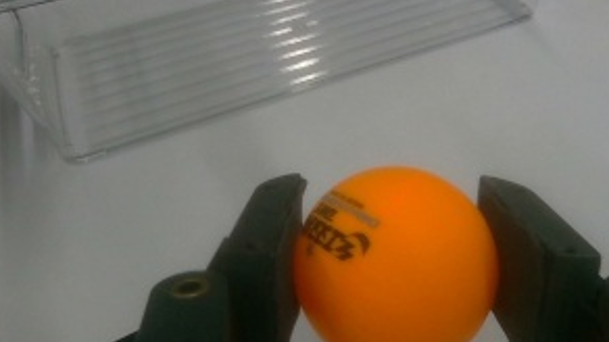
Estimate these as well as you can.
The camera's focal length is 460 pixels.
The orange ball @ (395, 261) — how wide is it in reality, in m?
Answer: 0.032 meters
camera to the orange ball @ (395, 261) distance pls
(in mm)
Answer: 63 millimeters
